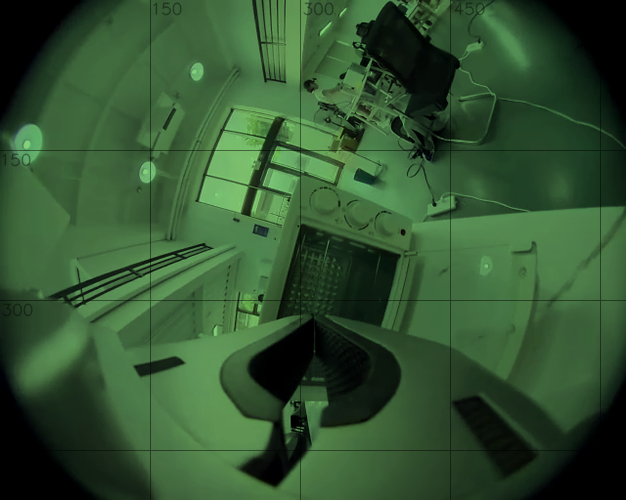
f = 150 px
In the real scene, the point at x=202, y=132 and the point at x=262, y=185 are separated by 2.6 m, point to point.
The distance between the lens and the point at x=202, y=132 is 3.2 m.
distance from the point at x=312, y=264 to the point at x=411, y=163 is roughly 1.8 m
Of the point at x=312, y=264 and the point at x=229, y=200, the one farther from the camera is the point at x=229, y=200.
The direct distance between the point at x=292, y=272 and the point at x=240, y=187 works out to 4.9 m.
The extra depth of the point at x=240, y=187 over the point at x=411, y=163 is 2.7 m.
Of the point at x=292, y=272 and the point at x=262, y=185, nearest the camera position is the point at x=292, y=272.
